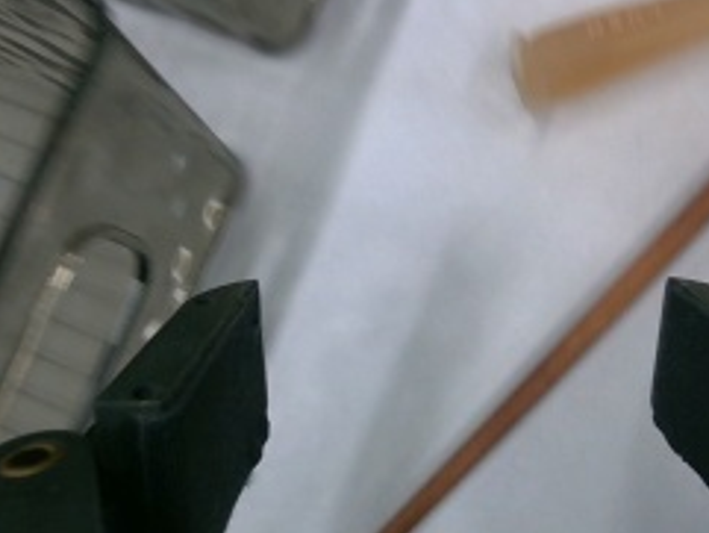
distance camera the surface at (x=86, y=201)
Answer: 11.7 cm
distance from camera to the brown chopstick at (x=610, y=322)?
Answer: 15.8 cm
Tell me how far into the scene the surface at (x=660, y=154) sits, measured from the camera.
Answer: 16.3 cm
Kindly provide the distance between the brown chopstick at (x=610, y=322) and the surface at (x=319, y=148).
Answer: 9.1 cm
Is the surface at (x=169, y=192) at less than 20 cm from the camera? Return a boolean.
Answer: True
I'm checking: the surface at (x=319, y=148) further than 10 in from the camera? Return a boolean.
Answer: False
